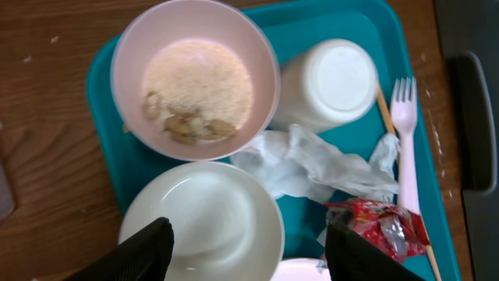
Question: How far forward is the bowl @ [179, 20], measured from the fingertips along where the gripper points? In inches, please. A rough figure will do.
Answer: approximately 6 inches

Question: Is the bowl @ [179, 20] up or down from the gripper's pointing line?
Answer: up

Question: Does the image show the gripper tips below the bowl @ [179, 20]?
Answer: yes

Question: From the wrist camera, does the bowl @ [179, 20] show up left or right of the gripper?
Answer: left

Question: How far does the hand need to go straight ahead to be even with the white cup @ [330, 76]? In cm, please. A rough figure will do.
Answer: approximately 10 centimetres

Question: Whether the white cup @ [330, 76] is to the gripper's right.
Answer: yes

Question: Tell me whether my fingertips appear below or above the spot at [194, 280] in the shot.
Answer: above

